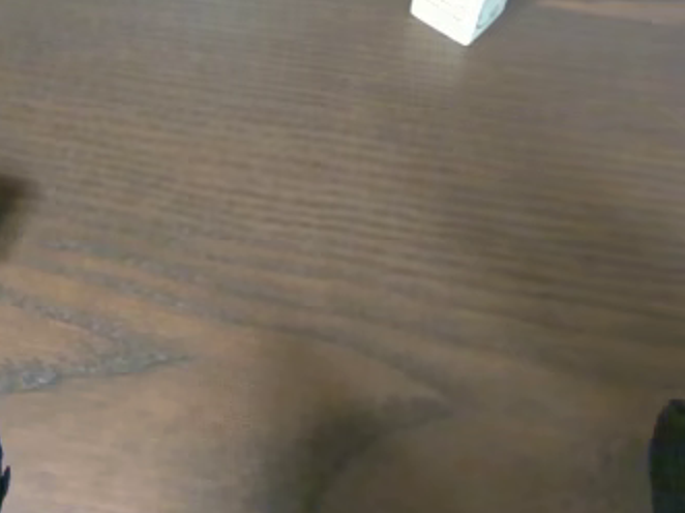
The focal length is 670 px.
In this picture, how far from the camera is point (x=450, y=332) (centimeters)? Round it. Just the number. 22
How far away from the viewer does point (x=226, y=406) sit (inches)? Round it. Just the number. 8
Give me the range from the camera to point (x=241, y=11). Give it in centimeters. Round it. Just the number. 27
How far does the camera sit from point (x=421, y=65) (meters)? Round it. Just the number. 0.27
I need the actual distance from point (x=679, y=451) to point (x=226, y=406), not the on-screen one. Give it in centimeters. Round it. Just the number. 14
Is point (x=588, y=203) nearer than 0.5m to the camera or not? yes
